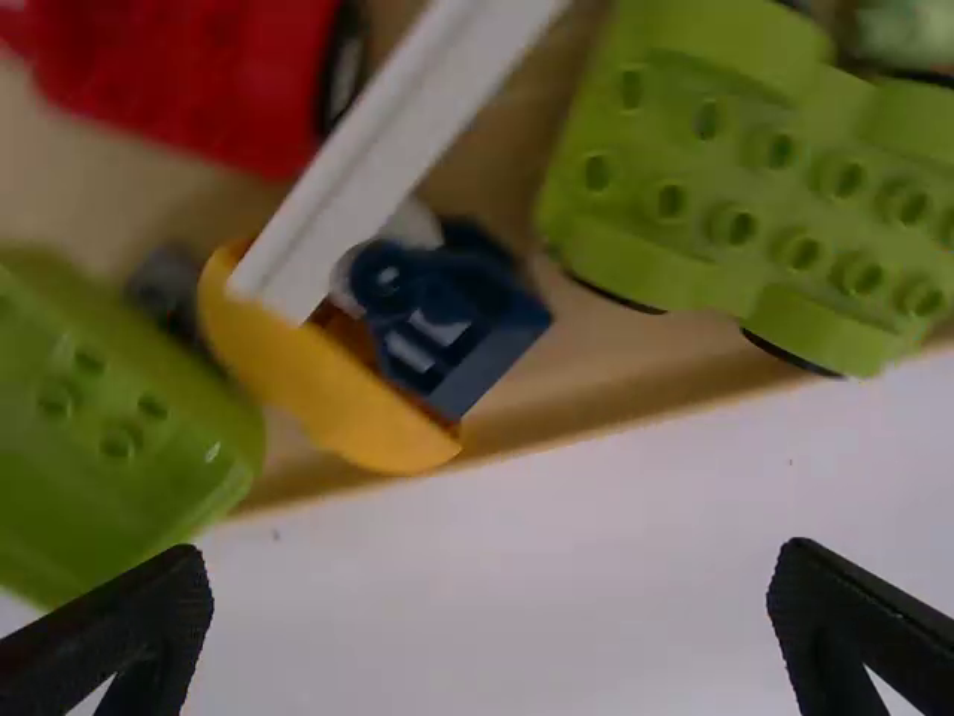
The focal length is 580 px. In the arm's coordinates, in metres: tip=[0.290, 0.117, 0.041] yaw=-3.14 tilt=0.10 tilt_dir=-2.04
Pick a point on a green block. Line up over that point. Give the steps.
Green block: at (106, 424)
Where the gripper would land: (480, 399)
Error right in the picture: about -0.075 m
Error up in the picture: about 0.014 m, after correcting for the viewing angle (in raw pixels, the point is below the landing spot)
Picture right, in the arm's axes = (cos(yaw), sin(yaw)) = (cos(-3.14), sin(-3.14)) = (-1.000, -0.002)
Picture up, in the arm's axes = (-sin(yaw), cos(yaw)) = (0.002, -1.000)
Move = error right * picture right + error up * picture up = -0.075 * (-1.000, -0.002) + 0.014 * (0.002, -1.000) = (0.075, -0.014) m
New position = tip + move = (0.290, 0.117) + (0.075, -0.014) = (0.365, 0.103) m
Distance to move = sqrt(0.075^2 + (-0.014)^2) = 0.076 m
Lined up before the move (within 0.02 m)? 0.076 >= 0.02, so no
